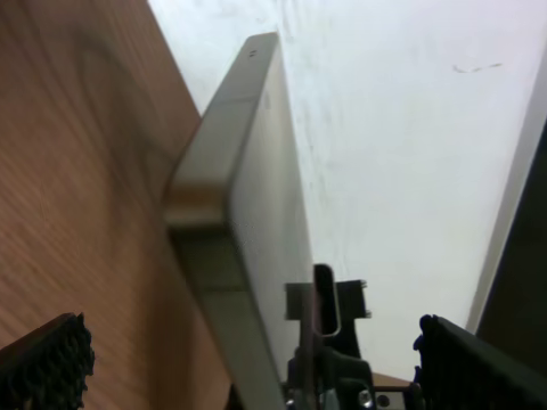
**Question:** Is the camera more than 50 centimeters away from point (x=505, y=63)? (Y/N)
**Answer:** N

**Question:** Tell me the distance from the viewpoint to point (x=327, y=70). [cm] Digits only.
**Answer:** 38.1

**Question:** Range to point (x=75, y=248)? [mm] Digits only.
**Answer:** 324

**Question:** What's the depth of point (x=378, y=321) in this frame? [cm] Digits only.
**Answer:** 78.2

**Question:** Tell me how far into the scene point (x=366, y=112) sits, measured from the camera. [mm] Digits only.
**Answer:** 404

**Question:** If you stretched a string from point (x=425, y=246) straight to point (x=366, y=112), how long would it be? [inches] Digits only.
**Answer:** 9.7

